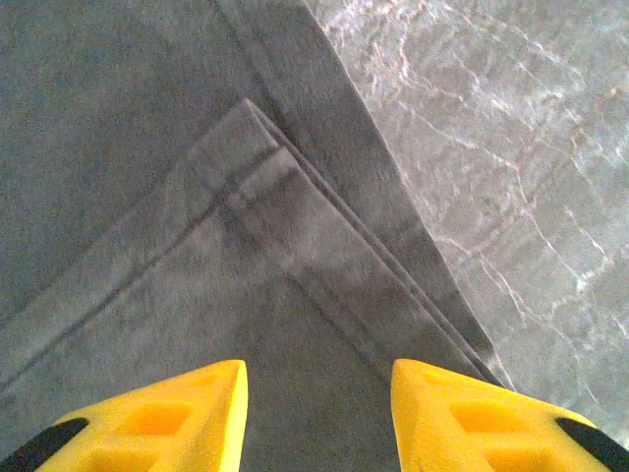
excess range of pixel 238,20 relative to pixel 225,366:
27mm
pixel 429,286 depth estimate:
119mm
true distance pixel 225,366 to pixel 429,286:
66mm
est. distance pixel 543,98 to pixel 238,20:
96mm
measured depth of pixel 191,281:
117mm
